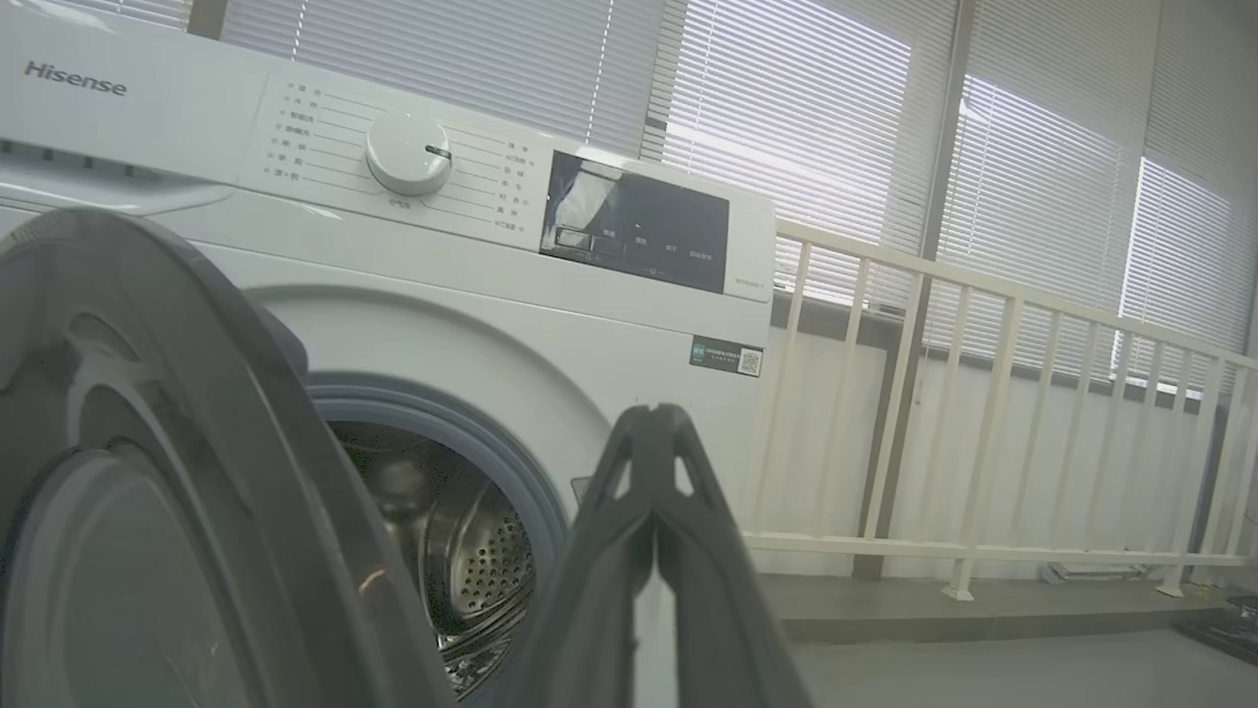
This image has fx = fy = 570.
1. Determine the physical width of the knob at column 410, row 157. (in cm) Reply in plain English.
Approximately 5.6 cm.
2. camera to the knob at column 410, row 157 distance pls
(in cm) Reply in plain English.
It's roughly 37.9 cm from the lens.
